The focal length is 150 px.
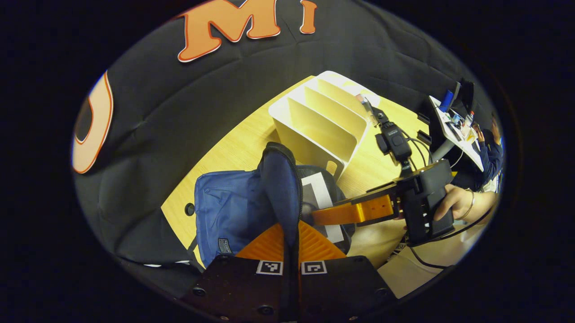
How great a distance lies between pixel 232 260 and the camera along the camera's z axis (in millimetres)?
67

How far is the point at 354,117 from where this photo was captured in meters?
0.327

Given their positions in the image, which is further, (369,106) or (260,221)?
(260,221)

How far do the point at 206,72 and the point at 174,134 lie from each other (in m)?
0.227

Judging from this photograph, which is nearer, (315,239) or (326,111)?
(315,239)

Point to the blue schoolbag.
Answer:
[229, 210]

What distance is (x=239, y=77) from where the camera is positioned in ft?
1.237

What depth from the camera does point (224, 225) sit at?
0.301 m

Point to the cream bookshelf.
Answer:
[319,121]

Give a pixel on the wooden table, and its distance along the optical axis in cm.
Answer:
(238, 143), 48.5 cm

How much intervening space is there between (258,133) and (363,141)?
36.5 cm

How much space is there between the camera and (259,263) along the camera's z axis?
2.71 inches

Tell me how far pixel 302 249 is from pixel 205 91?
461 millimetres

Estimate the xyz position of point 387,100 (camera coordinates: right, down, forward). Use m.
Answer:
(0.476, -0.343, 0.496)

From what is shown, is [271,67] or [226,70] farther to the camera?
[271,67]

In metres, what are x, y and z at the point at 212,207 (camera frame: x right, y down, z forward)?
(-0.193, 0.128, 0.324)

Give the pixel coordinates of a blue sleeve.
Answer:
(489,156)

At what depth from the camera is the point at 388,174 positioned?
0.360m

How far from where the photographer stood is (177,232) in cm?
34.7

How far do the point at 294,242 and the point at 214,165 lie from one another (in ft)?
1.455

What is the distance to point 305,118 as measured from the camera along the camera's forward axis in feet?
1.191
